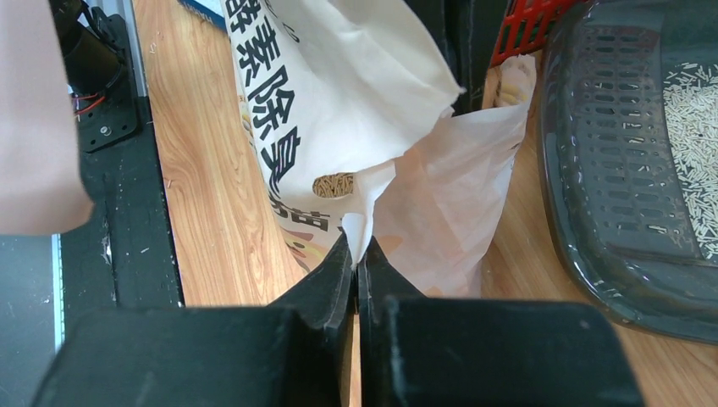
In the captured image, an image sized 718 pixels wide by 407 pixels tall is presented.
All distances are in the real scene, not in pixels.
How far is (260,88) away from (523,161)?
0.249 meters

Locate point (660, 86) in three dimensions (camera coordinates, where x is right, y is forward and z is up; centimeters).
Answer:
(20.6, 24.3, 7.8)

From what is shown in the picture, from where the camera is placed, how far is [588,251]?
0.213 metres

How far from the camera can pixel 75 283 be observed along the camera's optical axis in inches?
13.89

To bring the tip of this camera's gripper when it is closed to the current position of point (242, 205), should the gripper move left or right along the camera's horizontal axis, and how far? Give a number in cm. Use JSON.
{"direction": "left", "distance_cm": 10.4}

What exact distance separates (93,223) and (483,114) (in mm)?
405

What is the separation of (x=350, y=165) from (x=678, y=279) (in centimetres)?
19.6

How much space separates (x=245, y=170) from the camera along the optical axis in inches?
14.41

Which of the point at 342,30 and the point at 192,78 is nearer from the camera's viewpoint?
the point at 342,30

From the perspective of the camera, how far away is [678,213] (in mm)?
214

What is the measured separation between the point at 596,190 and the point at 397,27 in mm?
192

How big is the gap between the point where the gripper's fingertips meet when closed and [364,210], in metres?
0.042

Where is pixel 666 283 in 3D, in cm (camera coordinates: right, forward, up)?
(16.5, 19.0, -4.3)

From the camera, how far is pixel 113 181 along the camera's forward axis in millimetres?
390

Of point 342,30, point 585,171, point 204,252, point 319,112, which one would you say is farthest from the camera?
point 204,252

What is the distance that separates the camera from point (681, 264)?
0.638 feet

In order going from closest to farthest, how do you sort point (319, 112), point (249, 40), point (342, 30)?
point (342, 30) → point (319, 112) → point (249, 40)

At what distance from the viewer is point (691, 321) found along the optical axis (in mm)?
189

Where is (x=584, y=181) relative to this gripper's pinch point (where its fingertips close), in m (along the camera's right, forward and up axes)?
(0.149, 0.076, 0.030)

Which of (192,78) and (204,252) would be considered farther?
(192,78)

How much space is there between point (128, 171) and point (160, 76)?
0.415ft

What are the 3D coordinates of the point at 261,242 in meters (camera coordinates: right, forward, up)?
(-0.087, 0.336, -0.038)

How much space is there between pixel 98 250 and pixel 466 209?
0.371 meters

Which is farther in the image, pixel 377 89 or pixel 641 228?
pixel 641 228

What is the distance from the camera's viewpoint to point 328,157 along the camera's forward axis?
0.399 feet

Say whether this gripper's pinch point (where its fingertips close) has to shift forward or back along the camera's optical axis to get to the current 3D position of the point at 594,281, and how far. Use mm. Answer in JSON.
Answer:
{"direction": "forward", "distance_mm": 62}

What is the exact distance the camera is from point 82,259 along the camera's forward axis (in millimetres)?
361
